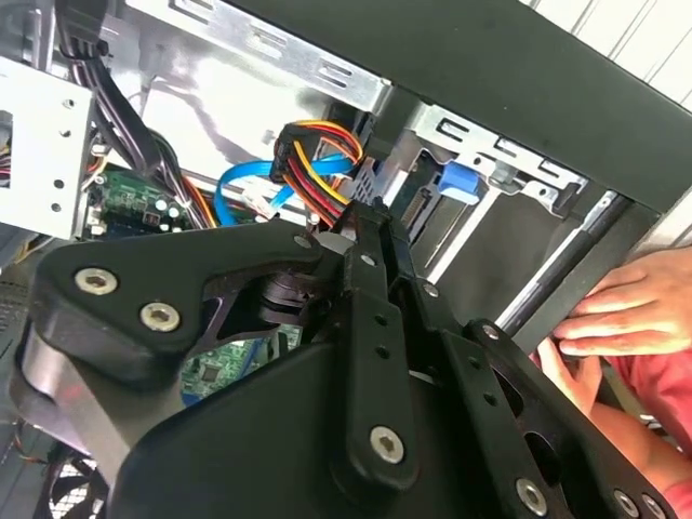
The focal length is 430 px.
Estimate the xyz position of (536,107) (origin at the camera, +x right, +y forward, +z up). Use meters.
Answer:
(0.067, 0.147, 0.052)

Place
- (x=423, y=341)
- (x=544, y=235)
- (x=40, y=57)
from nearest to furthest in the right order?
1. (x=423, y=341)
2. (x=40, y=57)
3. (x=544, y=235)

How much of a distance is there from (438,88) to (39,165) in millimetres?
139

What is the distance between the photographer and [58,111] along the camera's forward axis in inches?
5.44

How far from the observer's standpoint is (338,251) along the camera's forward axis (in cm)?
12.4

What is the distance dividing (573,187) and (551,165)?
1.9 centimetres

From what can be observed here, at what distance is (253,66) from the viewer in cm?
28.8

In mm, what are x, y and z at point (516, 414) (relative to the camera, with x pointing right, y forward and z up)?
(41, 102, -37)

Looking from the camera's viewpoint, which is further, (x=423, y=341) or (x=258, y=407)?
(x=423, y=341)

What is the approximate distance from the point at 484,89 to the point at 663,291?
0.352 metres

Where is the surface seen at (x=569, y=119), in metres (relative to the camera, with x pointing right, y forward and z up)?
(0.080, 0.151, 0.049)

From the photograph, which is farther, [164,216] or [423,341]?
[164,216]

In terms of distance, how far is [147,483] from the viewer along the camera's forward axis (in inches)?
2.00

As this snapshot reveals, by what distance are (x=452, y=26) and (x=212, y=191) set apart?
0.237 metres

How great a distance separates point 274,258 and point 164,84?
245 millimetres

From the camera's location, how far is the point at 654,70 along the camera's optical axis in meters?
0.326

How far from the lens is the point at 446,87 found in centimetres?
14.0

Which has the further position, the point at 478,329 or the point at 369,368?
the point at 478,329

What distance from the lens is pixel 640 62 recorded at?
32.0cm

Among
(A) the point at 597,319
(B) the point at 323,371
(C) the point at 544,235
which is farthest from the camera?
(A) the point at 597,319

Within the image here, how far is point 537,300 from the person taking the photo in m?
0.204

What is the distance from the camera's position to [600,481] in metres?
0.078

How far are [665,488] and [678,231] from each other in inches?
15.41
